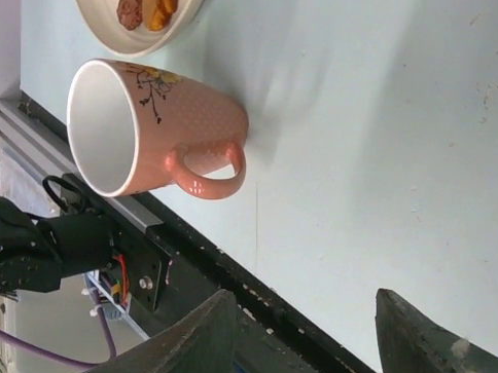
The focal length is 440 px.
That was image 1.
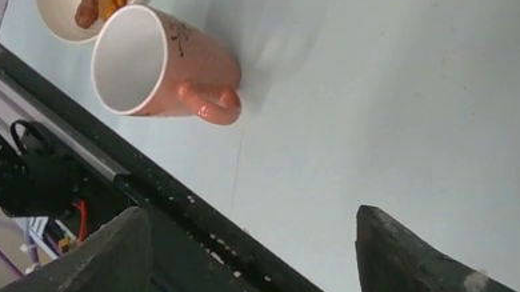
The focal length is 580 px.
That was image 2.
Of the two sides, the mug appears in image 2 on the left.
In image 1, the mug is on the left.
